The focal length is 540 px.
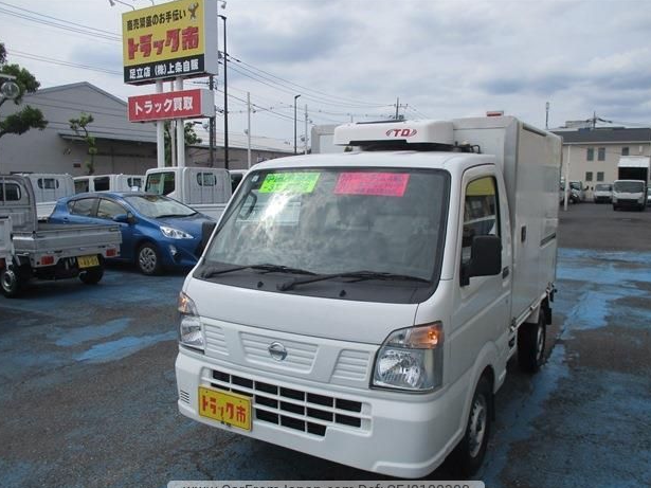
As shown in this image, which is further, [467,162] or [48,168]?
[48,168]

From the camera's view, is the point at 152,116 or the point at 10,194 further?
the point at 152,116

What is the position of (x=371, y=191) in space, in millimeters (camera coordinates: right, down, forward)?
(261, -303, 3125)

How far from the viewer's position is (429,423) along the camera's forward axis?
98.8 inches

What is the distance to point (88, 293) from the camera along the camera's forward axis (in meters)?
8.40

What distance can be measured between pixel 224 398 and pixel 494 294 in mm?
1749

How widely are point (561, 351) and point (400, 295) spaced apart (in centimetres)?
393

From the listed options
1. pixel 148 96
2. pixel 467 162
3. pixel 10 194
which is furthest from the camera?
pixel 148 96

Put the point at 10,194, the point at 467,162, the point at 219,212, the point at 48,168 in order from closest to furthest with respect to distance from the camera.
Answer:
the point at 467,162
the point at 10,194
the point at 219,212
the point at 48,168

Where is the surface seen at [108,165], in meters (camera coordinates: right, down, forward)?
(-13.97, -5.04, 35.14)

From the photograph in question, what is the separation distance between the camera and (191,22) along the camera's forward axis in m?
17.7

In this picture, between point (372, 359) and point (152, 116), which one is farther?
point (152, 116)

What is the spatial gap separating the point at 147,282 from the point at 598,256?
1075 centimetres

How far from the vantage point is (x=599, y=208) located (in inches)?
1500

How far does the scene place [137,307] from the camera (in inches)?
295

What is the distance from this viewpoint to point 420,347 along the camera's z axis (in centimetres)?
252

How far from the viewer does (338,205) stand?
3.15m

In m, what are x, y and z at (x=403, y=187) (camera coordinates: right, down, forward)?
(0.44, -0.32, 3.06)

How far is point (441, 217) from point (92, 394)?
332cm

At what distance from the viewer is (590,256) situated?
1359cm

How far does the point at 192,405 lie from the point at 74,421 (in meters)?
1.46

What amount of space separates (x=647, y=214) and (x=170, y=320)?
32551mm

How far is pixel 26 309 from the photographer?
7.41 metres
